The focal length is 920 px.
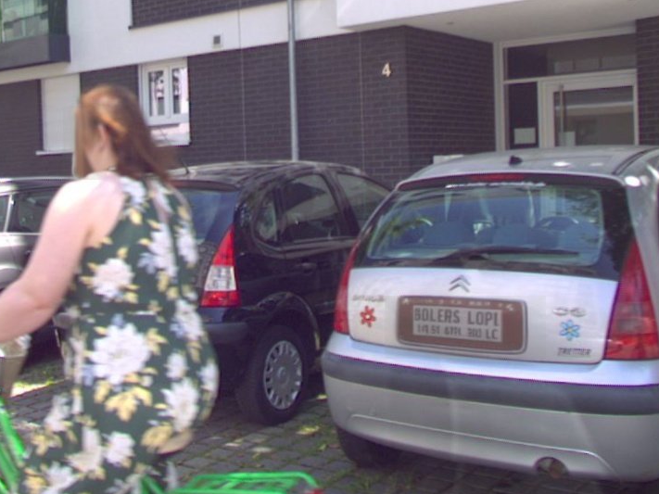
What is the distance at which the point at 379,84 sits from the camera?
11702mm

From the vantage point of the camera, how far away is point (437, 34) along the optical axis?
40.0 feet

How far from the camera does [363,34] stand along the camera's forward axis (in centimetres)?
1175

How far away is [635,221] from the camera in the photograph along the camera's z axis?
4.47m

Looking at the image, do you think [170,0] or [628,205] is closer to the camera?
[628,205]

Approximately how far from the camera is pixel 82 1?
47.1 feet

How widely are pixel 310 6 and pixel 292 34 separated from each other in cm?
42

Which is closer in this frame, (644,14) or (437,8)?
(437,8)

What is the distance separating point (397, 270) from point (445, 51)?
28.9 feet

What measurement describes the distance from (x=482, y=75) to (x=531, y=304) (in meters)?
10.1

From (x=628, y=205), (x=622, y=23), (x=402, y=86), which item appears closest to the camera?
(x=628, y=205)

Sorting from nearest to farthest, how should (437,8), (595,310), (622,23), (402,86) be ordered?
1. (595,310)
2. (437,8)
3. (402,86)
4. (622,23)

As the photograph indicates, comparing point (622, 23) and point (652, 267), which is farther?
point (622, 23)

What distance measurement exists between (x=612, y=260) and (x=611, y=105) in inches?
527

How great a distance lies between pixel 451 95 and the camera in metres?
12.6

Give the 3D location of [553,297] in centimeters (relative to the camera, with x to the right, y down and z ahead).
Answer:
(85, 18, 376)

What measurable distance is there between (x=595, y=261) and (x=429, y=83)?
8558mm

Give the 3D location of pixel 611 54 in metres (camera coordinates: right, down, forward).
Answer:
(4.69, -3.20, 16.33)

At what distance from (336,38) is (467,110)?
2218 millimetres

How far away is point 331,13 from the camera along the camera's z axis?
39.1 feet

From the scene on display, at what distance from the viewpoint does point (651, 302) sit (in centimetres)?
377

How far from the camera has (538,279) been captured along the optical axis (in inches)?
150

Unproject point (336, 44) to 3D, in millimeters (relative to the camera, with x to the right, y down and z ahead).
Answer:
(73, -2563, 11997)
